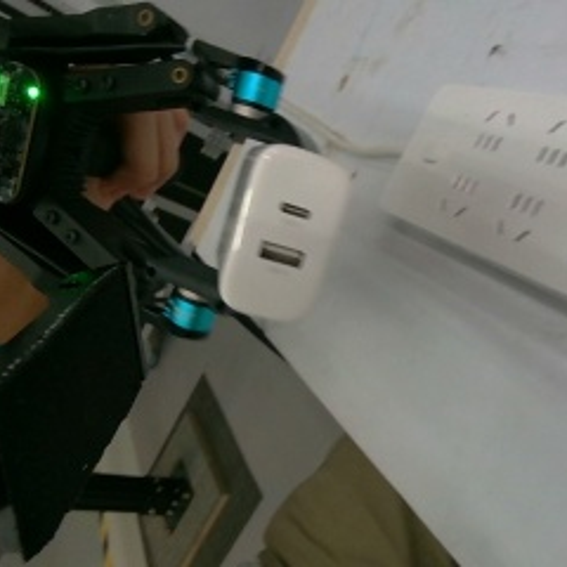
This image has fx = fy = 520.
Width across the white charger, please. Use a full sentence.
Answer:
A gripper closing on the white charger needs an opening of about 1.1 inches.
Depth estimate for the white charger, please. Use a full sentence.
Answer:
Along the camera's viewing axis, the white charger is 5.3 inches out.
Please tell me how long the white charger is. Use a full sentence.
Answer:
The real-world length of the white charger comes to approximately 1.8 inches.
